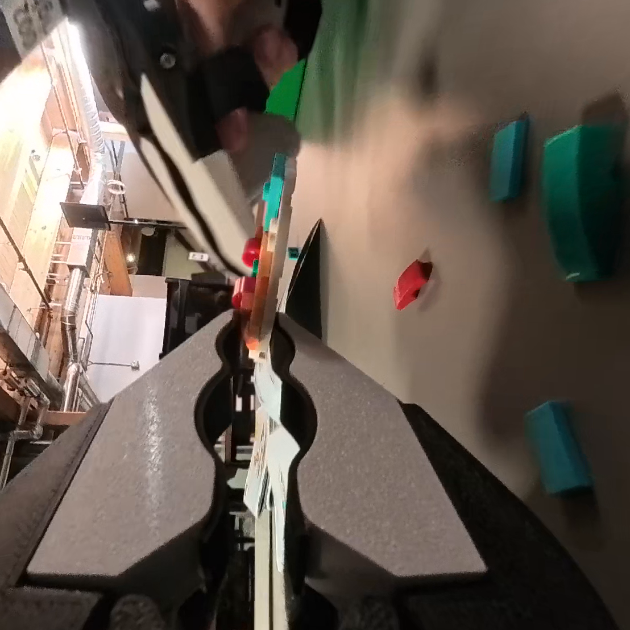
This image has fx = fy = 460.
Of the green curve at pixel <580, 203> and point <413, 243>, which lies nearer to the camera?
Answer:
the green curve at pixel <580, 203>
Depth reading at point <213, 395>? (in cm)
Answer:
9.6 cm
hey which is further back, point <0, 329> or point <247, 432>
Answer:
point <0, 329>
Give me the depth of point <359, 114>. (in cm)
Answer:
24.5 cm
